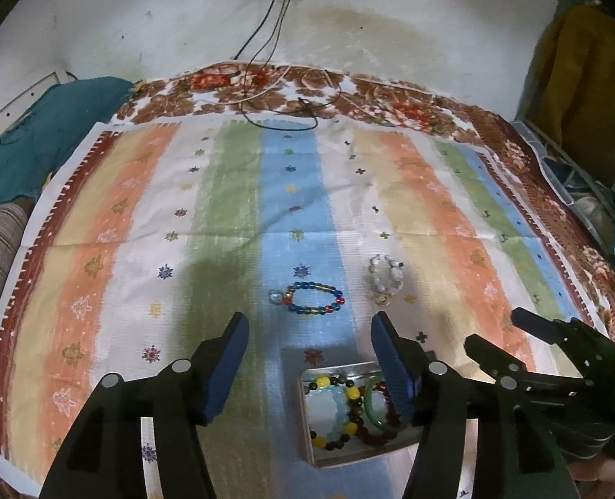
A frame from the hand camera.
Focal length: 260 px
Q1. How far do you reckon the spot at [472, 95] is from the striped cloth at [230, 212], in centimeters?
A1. 115.4 cm

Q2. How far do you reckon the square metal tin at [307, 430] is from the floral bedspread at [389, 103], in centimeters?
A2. 89.8 cm

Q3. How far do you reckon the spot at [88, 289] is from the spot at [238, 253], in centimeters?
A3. 23.5 cm

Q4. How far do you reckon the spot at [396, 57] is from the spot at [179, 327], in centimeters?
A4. 105.5 cm

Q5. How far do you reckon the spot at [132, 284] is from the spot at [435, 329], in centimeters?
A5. 41.2 cm

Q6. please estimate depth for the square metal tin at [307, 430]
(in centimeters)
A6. 17.3 cm

